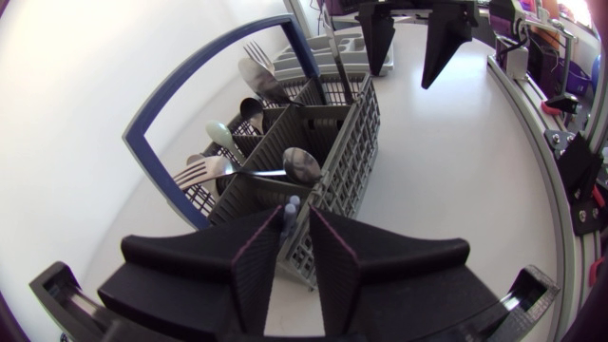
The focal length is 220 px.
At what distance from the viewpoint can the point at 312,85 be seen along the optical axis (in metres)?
0.262

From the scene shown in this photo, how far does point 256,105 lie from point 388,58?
369 millimetres

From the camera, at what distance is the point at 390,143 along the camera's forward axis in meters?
0.294

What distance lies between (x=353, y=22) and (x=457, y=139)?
3.566 feet

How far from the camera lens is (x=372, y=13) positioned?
0.203m

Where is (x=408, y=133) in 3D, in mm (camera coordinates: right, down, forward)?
(172, -33, 295)

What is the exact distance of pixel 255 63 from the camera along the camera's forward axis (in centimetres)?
17.4

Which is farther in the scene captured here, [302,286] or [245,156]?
[245,156]

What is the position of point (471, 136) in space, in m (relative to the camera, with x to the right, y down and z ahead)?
(0.262, -0.027, 0.240)

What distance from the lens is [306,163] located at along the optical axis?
13.9cm

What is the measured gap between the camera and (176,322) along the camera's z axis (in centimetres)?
2.6

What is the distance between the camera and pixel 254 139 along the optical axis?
22.6cm

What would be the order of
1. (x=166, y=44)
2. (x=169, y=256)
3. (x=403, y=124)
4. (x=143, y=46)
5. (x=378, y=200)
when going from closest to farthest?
(x=169, y=256), (x=378, y=200), (x=403, y=124), (x=143, y=46), (x=166, y=44)

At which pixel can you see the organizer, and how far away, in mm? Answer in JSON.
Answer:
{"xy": [309, 58], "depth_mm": 244}

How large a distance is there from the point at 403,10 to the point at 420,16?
2.1 centimetres

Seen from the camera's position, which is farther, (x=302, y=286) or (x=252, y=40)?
(x=252, y=40)

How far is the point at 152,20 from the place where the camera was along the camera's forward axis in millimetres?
502

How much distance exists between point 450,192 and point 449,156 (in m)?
0.060
